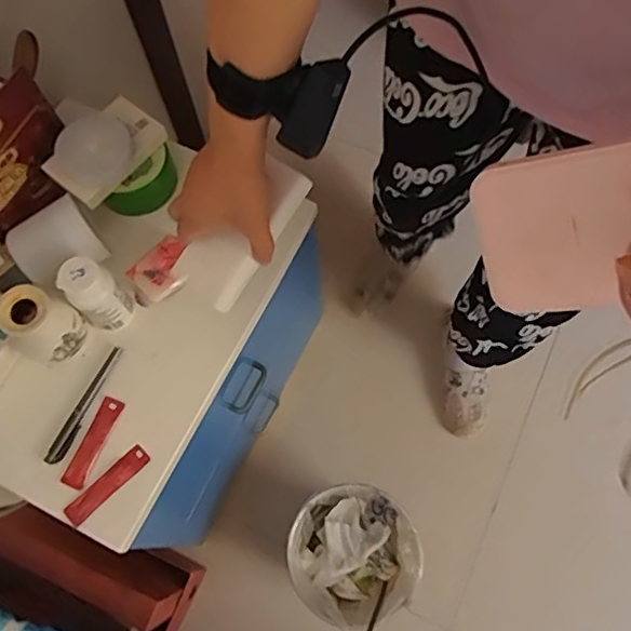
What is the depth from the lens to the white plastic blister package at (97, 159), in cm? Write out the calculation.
Opposite edges: (130, 101), (60, 186)
Physical size across the line of sight ≈ 12.4 cm
Size in pixels = √((130 − 60)² + (186 − 101)²) = 110 px
Focal length ≈ 600 px
Distance = focal length × physical size ÷ size in pixels = 600 × 12.4 ÷ 110 = 67.6 cm
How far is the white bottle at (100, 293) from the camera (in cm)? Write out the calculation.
Opposite edges: (64, 261), (127, 324)
Physical size across the line of sight ≈ 9.4 cm
Size in pixels = √((127 − 64)² + (324 − 261)²) = 89 px
Distance = focal length × physical size ÷ size in pixels = 600 × 9.4 ÷ 89 = 63.4 cm
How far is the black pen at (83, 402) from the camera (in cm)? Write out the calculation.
Opposite edges: (119, 347), (49, 464)
Physical size across the line of sight ≈ 14.7 cm
Size in pixels = √((119 − 49)² + (464 − 347)²) = 136 px
Distance = focal length × physical size ÷ size in pixels = 600 × 14.7 ÷ 136 = 64.9 cm
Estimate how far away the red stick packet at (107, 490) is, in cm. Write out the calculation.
Opposite edges: (69, 520), (145, 450)
Physical size across the line of sight ≈ 10.6 cm
Size in pixels = √((145 − 69)² + (520 − 450)²) = 103 px
Distance = focal length × physical size ÷ size in pixels = 600 × 10.6 ÷ 103 = 61.7 cm
